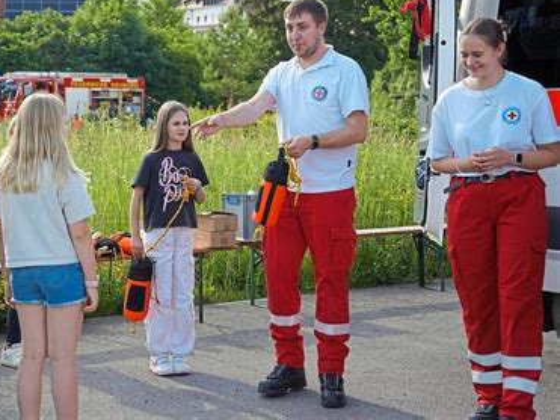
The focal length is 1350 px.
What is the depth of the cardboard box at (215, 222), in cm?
996.1
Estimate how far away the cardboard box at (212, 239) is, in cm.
996.9
